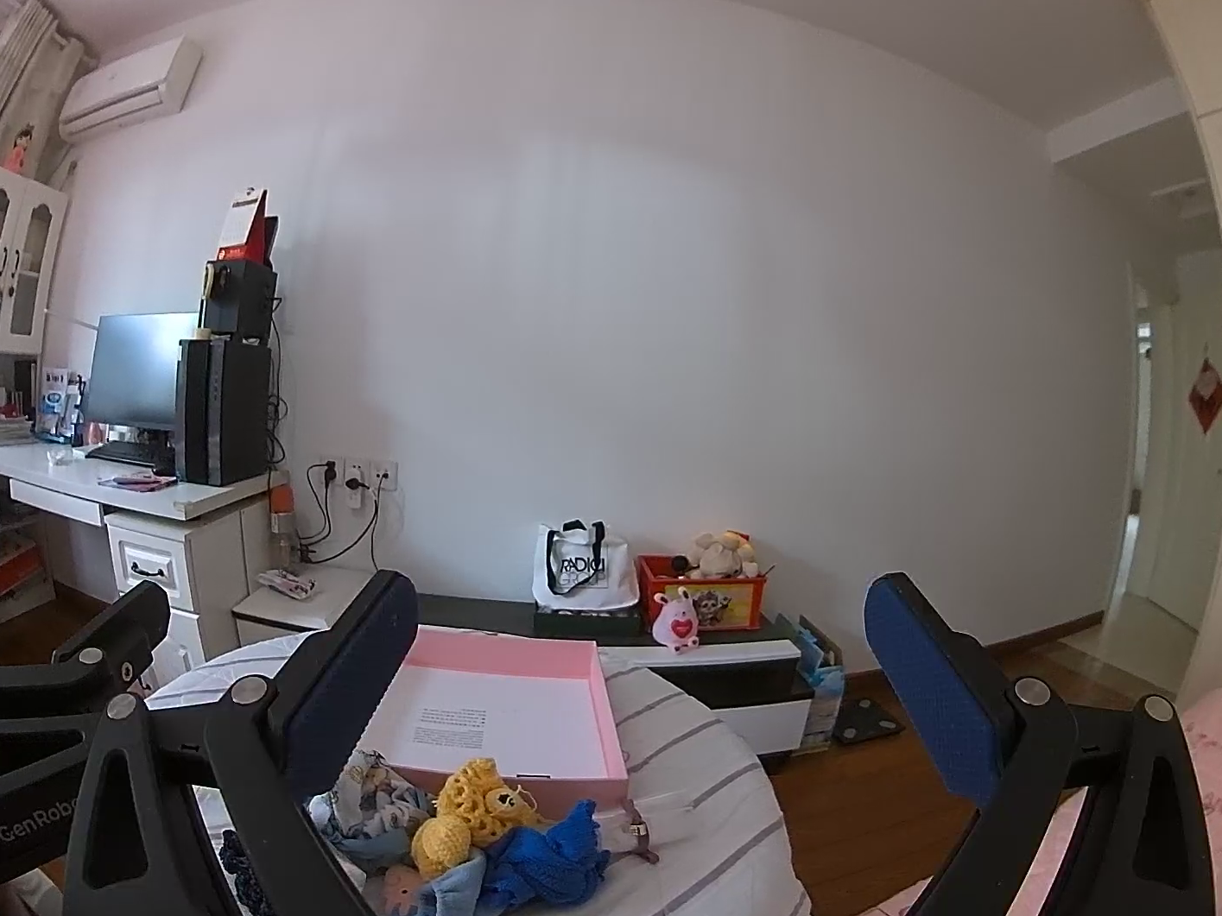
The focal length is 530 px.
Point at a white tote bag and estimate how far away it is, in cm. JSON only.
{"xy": [584, 567], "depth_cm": 147.6}
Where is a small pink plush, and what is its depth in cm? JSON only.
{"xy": [675, 625], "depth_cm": 136.4}
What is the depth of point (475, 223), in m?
1.530
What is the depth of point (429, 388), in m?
1.523
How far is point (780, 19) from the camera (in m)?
1.682
